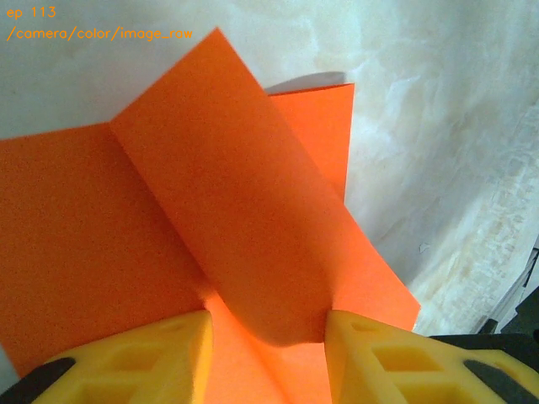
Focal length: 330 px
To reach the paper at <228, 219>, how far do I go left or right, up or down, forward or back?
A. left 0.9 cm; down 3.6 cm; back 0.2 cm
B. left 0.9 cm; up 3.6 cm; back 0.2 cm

B

